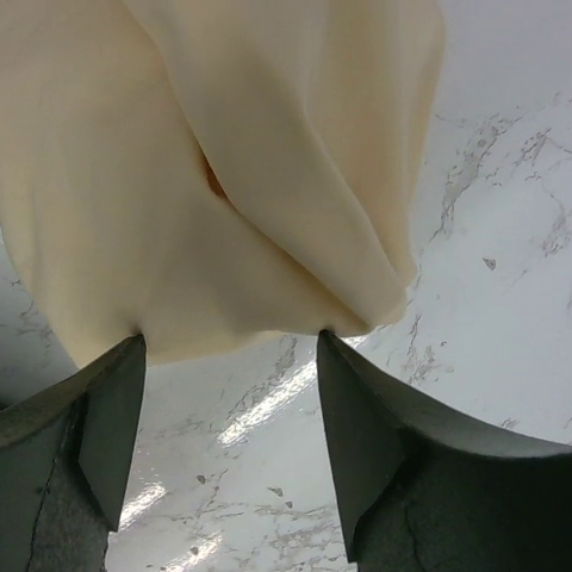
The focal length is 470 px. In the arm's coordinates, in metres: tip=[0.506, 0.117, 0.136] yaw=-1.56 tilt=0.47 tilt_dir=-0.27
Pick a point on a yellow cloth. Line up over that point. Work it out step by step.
Yellow cloth: at (78, 113)
Where the gripper would land: (229, 346)
Gap right in the picture ~ -0.041 m
Gap up in the picture ~ 0.069 m
Picture right, in the arm's axes = (cos(yaw), sin(yaw)) = (cos(-1.56), sin(-1.56)) = (0.011, -1.000)
Picture up, in the arm's axes = (-sin(yaw), cos(yaw)) = (1.000, 0.011)
Move = gap right * picture right + gap up * picture up = -0.041 * (0.011, -1.000) + 0.069 * (1.000, 0.011) = (0.069, 0.042) m
Target = tip + move = (0.506, 0.117) + (0.069, 0.042) = (0.575, 0.159) m
Distance to move = sqrt(0.069**2 + 0.042**2) = 0.081 m
Lined up already (within 0.02 m)? 0.081 >= 0.02, so no
